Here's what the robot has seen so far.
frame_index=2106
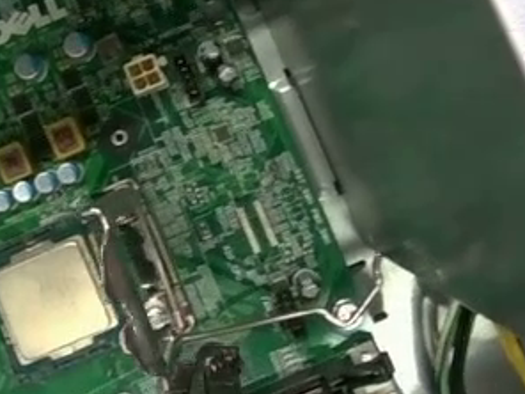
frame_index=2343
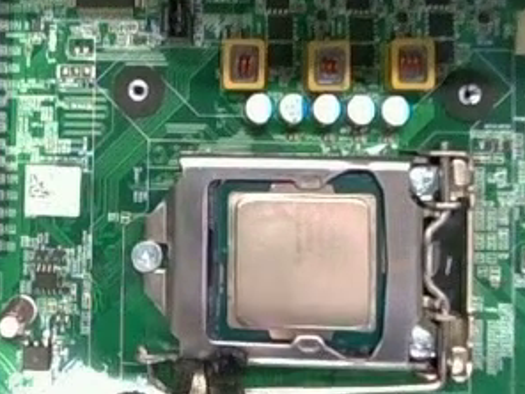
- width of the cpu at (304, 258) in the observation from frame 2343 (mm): 32
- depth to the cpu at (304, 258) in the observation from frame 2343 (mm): 155
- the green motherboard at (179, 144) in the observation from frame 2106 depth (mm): 222
